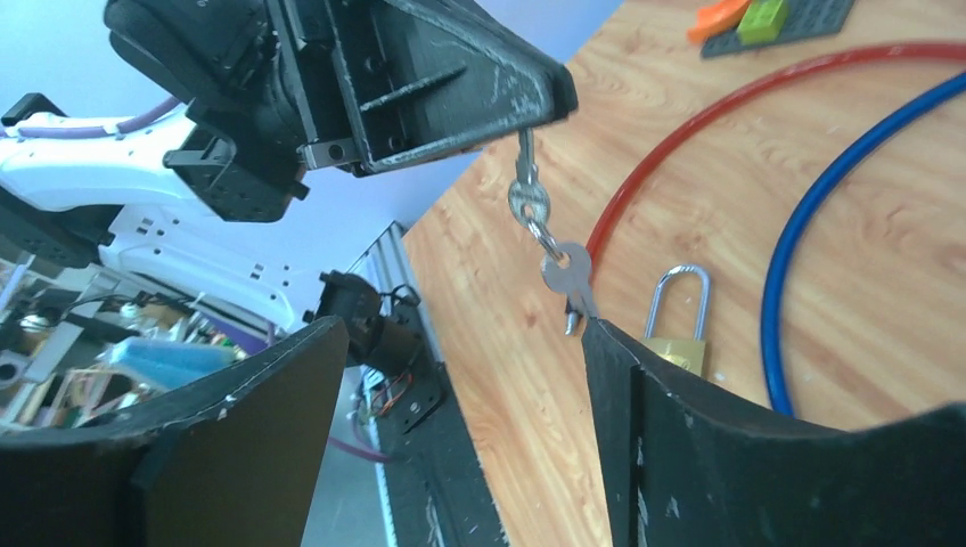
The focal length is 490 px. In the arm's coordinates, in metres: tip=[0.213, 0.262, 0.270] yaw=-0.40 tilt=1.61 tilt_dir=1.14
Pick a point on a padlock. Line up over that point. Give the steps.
Padlock: at (682, 352)
Where the gripper would land: (744, 520)
Error right in the image ≈ 0.000 m
Error up in the image ≈ 0.112 m
Image right, in the arm's axes = (cos(yaw), sin(yaw)) = (cos(-0.40), sin(-0.40)) = (0.921, -0.389)
Image up, in the arm's axes = (-sin(yaw), cos(yaw)) = (0.389, 0.921)
Move = error right × image right + error up × image up = 0.000 × (0.921, -0.389) + 0.112 × (0.389, 0.921) = (0.044, 0.103) m
Target = tip + move = (0.213, 0.262) + (0.044, 0.103) = (0.257, 0.365) m
Distance to move = √(0.044² + 0.103²) = 0.112 m
Lined up before moving (within 0.02 m)? 0.112 ≥ 0.02, so no
